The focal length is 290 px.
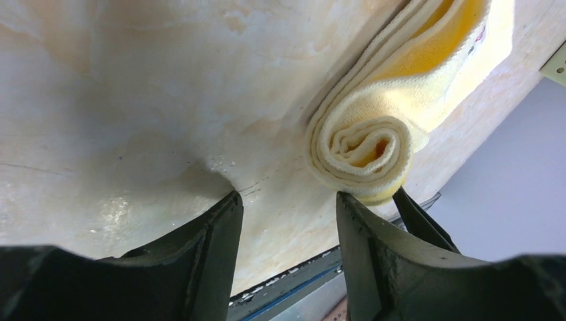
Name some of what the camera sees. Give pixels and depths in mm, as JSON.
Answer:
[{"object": "roll", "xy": [364, 148], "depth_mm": 140}]

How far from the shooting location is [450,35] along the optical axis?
132mm

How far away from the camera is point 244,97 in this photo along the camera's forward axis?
109 millimetres

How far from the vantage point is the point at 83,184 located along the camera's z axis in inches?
3.57

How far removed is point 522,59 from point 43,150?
461 mm

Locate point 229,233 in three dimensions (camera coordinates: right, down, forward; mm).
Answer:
(-24, 29, 117)

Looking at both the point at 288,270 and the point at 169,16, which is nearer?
the point at 169,16

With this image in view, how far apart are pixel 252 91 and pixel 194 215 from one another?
0.067 meters

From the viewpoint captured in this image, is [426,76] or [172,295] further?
[426,76]

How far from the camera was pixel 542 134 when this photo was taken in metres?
0.618

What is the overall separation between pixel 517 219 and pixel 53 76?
85.3 centimetres

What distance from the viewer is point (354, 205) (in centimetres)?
11.9

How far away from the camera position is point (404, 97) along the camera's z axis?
0.480 feet

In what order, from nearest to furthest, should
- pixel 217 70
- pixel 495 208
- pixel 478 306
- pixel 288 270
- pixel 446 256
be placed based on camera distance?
pixel 478 306 → pixel 446 256 → pixel 217 70 → pixel 288 270 → pixel 495 208

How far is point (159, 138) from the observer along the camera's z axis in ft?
0.320

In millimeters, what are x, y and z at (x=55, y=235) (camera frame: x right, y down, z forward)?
(-79, 25, 97)

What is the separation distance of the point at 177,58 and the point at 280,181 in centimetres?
10.1

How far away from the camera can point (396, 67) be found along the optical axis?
0.135m
